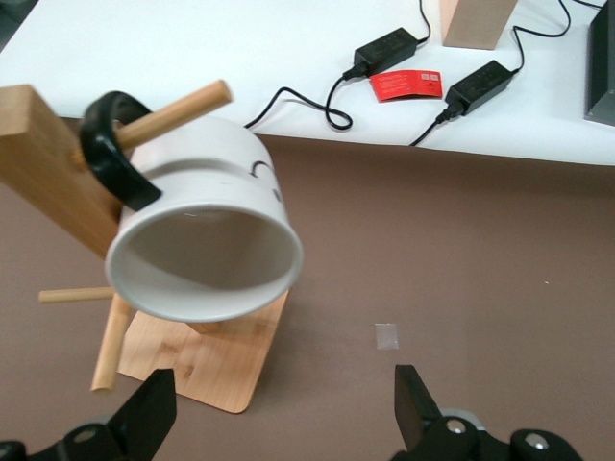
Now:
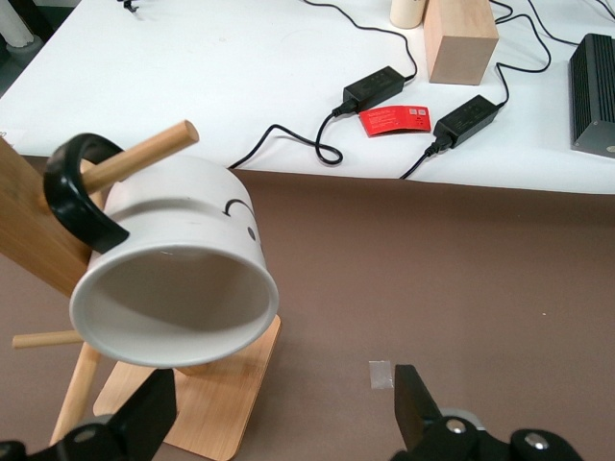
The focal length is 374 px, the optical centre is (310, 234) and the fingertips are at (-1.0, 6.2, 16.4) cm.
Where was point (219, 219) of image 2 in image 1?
[247, 180]
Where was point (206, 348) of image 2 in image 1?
[228, 305]
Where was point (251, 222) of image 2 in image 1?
[275, 184]
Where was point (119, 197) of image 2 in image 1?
[147, 157]
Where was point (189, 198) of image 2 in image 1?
[217, 158]
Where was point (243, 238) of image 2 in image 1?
[270, 199]
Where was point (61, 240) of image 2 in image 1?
[94, 198]
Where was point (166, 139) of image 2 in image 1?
[200, 99]
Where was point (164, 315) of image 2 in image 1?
[189, 274]
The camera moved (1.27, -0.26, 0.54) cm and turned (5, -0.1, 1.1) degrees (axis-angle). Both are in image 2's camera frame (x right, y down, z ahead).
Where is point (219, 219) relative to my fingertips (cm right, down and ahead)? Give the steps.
Match in image 1: (247, 180)
Lens distortion: small
With the camera's turn undone = (247, 180) rotated by (-5, 0.1, -1.1) degrees = (248, 214)
Disparity in x = 248 - 219 = 29 px
Pixels from centre = 248 - 310 = -62 px
Depth = (focal length * move right - pixels from centre * move ahead) / disparity = (374 * 1.27 - (-62) * 0.54) / 29 = (474.98 - (-33.48)) / 29 = 508.46 / 29 = 17.5 cm
Right of the camera = (x - centre x) * depth / focal length = (219 - 310) * 17.5 / 374 = -4.3 cm
Down from the camera = (y - centre y) * depth / focal length = (219 - 234) * 17.5 / 374 = -0.7 cm
Offset = (right, down, depth) - fingertips = (-4.3, -0.7, 17.5) - (-1.0, 6.2, 16.4) = (-3.3, -6.9, 1.1) cm
Between the fingers? no
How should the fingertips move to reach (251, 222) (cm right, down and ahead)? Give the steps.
Match in image 1: (275, 184)
Lens distortion: small
With the camera's turn undone = (275, 184) rotated by (-5, 0.1, -1.1) degrees = (275, 218)
Disparity in x = 275 - 251 = 24 px
Pixels from centre = 275 - 310 = -35 px
Depth = (focal length * move right - pixels from centre * move ahead) / disparity = (374 * 1.27 - (-35) * 0.54) / 24 = (474.98 - (-18.9)) / 24 = 493.88 / 24 = 20.6 cm
Right of the camera = (x - centre x) * depth / focal length = (251 - 310) * 20.6 / 374 = -3.2 cm
Down from the camera = (y - centre y) * depth / focal length = (222 - 234) * 20.6 / 374 = -0.7 cm
Offset = (right, down, depth) - fingertips = (-3.2, -0.7, 20.6) - (-1.0, 6.2, 16.4) = (-2.2, -6.9, 4.2) cm
Between the fingers? no
